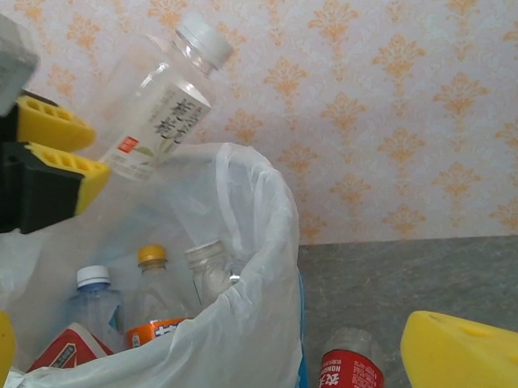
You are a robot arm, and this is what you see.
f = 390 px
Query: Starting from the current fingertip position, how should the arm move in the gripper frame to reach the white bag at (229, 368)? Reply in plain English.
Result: 1.2 centimeters right, 10.3 centimeters down and 7.1 centimeters forward in the hand's frame.
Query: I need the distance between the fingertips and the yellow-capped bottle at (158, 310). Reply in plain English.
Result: About 31.7 centimeters from the yellow-capped bottle at (158, 310).
